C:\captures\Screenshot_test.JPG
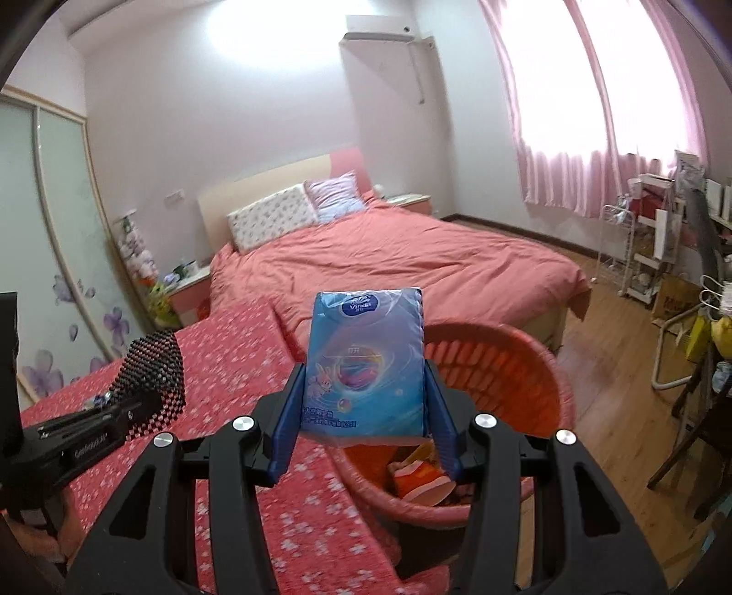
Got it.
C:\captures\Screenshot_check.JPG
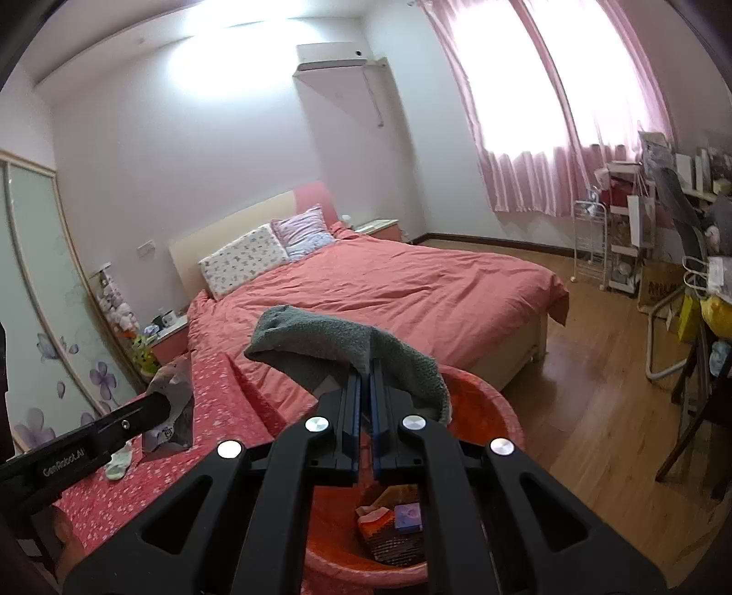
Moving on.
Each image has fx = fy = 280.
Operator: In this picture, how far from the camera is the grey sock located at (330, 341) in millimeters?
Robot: About 111 mm from the camera.
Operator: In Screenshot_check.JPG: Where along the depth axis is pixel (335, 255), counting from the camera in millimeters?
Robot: It's roughly 1879 mm from the lens.
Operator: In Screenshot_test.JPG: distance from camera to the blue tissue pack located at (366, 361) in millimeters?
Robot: The camera is 107 mm from the blue tissue pack located at (366, 361).
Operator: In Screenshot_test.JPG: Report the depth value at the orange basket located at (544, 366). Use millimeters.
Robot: The orange basket located at (544, 366) sits about 270 mm away.
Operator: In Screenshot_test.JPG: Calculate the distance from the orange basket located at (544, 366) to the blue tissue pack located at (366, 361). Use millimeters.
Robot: 265 mm or so.
